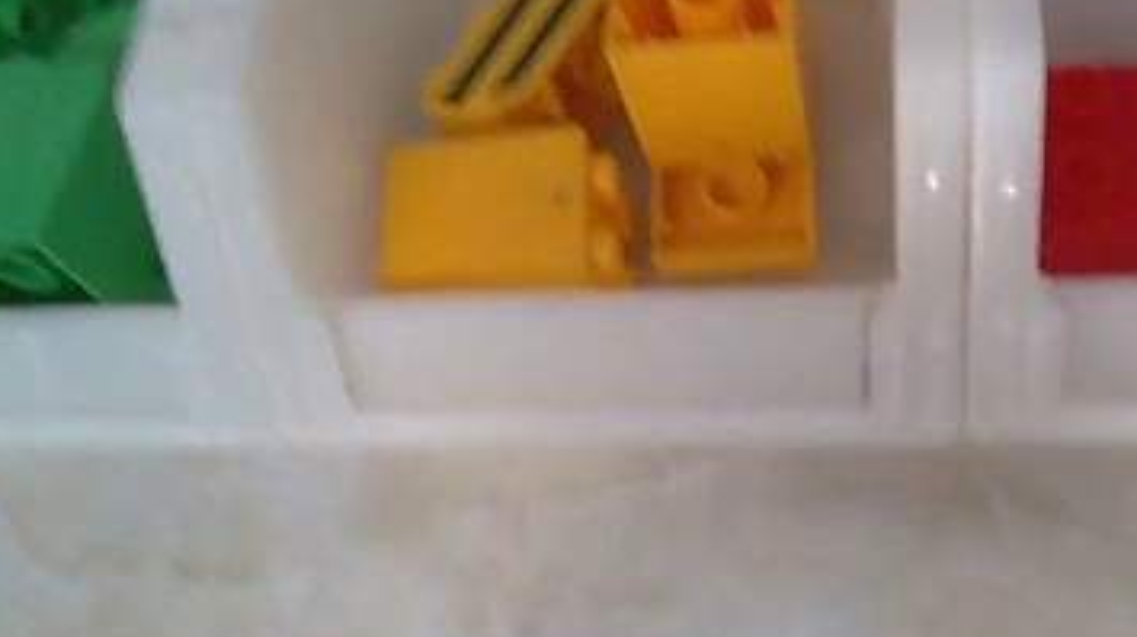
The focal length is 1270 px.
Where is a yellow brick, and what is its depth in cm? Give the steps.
Location: (514, 209)
Edges: (384, 209), (628, 205)
Size in pixels = sqrt((628 - 384)**2 + (209 - 205)**2) = 244 px
Actual size ~ 4.5 cm
Distance = focal length * actual size / size in pixels = 1270 * 4.5 / 244 = 23.4 cm
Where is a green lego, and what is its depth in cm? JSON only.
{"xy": [24, 209], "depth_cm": 21.6}
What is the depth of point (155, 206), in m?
0.202
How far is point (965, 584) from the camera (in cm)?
23.3
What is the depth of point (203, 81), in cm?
19.5
